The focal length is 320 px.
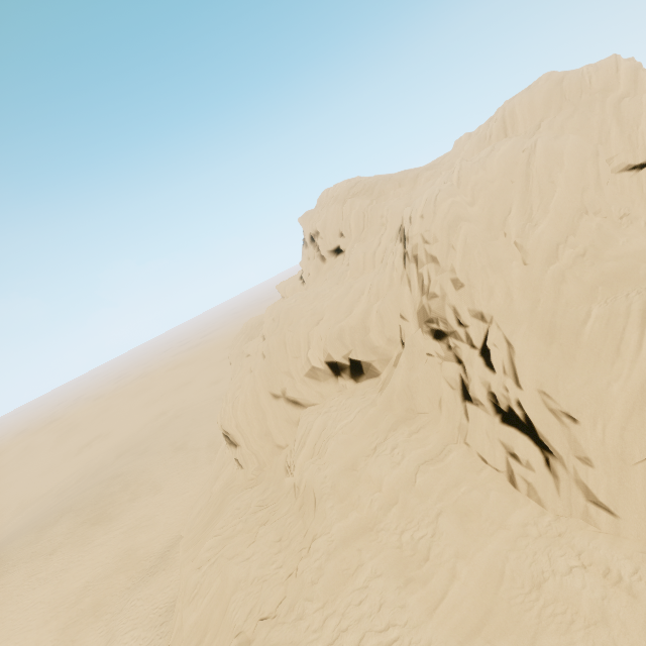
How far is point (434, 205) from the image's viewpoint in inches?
672

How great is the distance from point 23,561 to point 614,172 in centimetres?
6561

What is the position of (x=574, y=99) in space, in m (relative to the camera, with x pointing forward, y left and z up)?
(21.16, -16.50, 14.64)

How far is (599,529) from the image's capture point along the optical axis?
10984mm

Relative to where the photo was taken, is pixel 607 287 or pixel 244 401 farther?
pixel 244 401

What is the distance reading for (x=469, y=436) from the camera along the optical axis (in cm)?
1523

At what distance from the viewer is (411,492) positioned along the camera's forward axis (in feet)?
44.0

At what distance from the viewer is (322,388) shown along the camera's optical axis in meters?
21.1

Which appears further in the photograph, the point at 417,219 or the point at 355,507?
the point at 417,219

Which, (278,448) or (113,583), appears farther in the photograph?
(113,583)

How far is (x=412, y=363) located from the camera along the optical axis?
1778cm

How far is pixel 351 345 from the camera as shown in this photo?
1906 centimetres

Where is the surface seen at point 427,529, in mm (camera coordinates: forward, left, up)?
(12039, -3894, -7694)

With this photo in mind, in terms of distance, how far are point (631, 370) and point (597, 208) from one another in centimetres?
1063

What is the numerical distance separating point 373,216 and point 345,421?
52.8 ft

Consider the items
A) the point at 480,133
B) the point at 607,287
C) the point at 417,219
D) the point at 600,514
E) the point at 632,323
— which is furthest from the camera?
the point at 480,133

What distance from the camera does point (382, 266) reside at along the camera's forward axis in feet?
69.3

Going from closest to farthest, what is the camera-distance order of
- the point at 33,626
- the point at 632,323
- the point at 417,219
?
the point at 632,323, the point at 417,219, the point at 33,626

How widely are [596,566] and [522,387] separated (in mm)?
5805

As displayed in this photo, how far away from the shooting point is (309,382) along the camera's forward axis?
20.8m

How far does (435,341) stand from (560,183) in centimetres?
1114

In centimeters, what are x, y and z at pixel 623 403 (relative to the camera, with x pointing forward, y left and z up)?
(1095, -1018, -272)

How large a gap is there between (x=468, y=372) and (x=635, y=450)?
6.23 meters
